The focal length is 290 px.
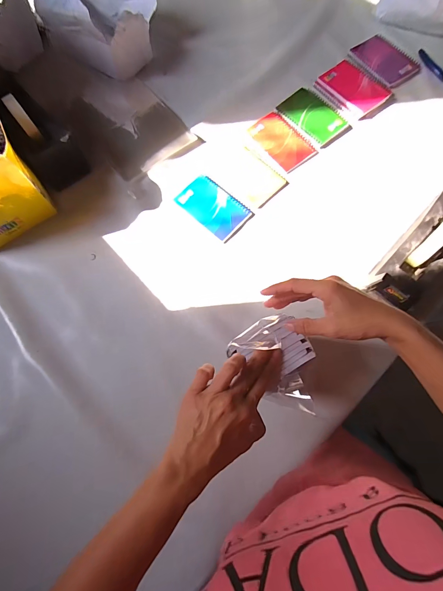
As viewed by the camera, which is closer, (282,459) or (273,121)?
(282,459)

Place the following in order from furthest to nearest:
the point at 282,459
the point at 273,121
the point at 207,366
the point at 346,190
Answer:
the point at 273,121, the point at 346,190, the point at 282,459, the point at 207,366

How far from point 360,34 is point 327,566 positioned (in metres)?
0.930

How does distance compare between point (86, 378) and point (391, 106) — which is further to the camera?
point (391, 106)

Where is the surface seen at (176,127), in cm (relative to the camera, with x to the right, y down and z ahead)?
(-9.0, -33.8, 59.3)

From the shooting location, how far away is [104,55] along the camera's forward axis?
0.581 m

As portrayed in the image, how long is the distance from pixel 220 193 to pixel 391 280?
12.88 inches

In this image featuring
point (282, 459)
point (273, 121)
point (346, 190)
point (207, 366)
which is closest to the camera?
point (207, 366)

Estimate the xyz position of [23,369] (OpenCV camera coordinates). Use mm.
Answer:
(-311, 117, 462)

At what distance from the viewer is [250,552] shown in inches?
9.24

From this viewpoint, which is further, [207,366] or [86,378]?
[86,378]

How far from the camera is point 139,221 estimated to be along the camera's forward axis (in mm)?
536

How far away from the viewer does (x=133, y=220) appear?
1.760 feet

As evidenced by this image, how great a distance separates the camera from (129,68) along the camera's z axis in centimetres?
61.2

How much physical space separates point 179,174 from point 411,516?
56.9cm

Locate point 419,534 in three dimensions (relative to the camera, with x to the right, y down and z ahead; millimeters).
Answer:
(133, 160, 197)

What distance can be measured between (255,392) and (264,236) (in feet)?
1.004

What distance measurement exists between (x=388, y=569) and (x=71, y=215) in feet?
2.056

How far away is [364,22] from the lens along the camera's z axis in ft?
2.219

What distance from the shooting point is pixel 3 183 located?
1.408 ft

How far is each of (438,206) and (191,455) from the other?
18.84 inches

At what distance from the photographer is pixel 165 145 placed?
0.579 metres

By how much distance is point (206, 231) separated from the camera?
1.737 ft
